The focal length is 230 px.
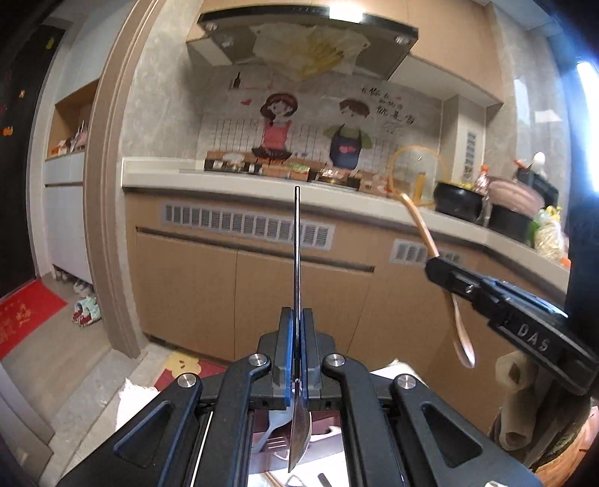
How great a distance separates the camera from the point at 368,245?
26.87 inches

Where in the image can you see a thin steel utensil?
(296, 258)

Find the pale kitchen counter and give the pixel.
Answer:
(232, 180)

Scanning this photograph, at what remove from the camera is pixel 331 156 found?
1.130 m

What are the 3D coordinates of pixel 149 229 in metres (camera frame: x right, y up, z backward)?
(-0.554, 0.095, -0.729)

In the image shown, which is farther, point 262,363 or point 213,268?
point 213,268

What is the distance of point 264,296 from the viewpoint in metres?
0.768

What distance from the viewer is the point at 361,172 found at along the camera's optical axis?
114.2 cm

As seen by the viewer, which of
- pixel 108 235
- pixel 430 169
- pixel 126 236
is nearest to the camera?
pixel 108 235

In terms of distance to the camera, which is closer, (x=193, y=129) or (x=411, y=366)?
(x=411, y=366)

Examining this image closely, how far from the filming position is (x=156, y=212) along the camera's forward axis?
2.305 ft

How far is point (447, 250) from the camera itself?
2.184 ft

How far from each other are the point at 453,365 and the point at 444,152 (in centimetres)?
105.1

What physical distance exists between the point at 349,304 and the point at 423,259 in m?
0.295

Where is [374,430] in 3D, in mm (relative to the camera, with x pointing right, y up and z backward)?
(20, -46, -45)

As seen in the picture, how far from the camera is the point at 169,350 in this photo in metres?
0.959

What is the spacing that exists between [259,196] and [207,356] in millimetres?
789

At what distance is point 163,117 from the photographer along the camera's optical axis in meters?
0.772

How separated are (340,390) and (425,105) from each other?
4.801 feet
